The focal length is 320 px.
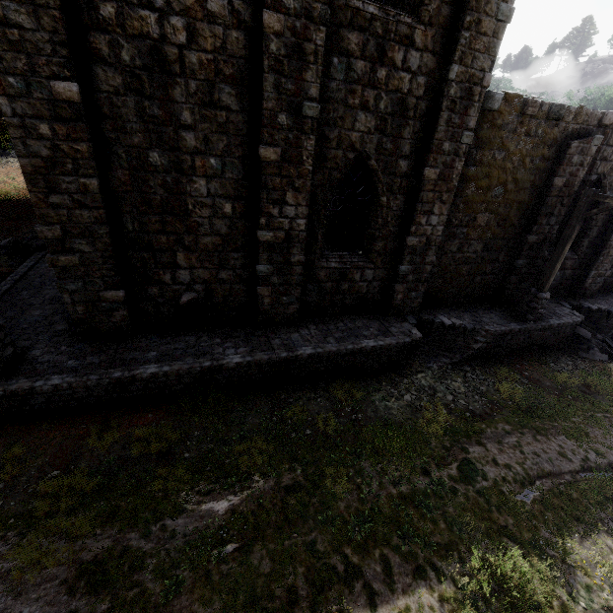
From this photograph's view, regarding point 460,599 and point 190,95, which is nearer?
point 460,599

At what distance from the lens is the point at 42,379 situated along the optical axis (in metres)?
7.06

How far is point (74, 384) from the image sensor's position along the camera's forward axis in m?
7.12

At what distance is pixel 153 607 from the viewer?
4.64m

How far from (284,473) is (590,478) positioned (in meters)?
7.49

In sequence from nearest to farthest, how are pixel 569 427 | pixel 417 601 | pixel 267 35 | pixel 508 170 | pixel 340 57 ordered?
pixel 417 601 → pixel 267 35 → pixel 340 57 → pixel 569 427 → pixel 508 170

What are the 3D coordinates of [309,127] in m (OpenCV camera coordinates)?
(0.09, -4.18, 7.40)

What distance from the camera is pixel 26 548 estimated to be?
485 centimetres

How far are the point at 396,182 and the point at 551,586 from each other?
942cm

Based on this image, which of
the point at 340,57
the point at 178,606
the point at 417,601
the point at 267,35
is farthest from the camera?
the point at 340,57

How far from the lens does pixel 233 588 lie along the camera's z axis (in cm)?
493

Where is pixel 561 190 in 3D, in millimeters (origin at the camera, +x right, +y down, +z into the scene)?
(8862, -4017, 10860)

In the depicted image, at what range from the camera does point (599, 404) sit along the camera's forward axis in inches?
392

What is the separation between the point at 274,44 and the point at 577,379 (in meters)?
13.9

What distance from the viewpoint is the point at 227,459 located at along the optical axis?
22.5ft

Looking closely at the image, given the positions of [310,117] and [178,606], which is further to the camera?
[310,117]

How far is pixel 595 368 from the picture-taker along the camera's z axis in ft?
39.6

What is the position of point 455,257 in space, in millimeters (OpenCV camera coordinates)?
(5397, -1752, 11319)

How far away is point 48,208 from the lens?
6780mm

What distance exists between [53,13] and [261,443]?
8.90 meters

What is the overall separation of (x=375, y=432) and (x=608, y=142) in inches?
504

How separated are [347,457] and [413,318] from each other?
19.0ft
